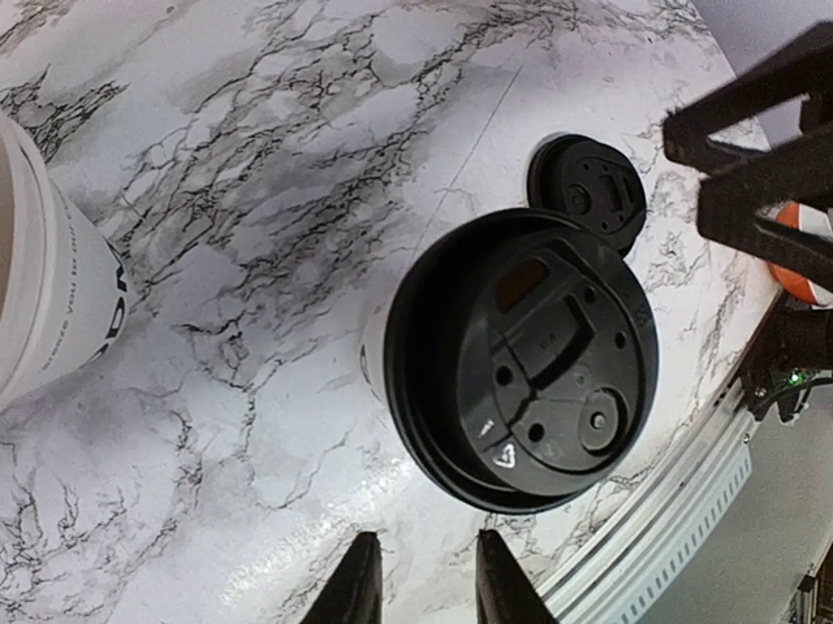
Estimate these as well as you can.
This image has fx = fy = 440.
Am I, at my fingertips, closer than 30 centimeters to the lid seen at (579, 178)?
yes
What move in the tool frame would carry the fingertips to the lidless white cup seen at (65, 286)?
9.6 centimeters to the left, 5.8 centimeters up, 2.2 centimeters forward
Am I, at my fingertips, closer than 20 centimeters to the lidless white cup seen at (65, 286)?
yes
